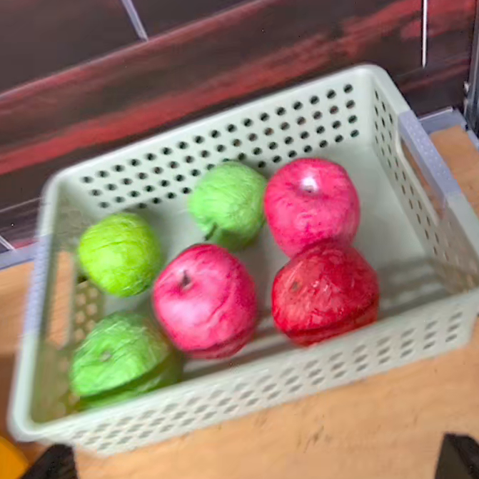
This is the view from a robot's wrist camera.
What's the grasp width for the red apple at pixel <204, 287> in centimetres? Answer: around 6.5 cm
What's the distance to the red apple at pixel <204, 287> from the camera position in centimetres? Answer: around 31.7 cm
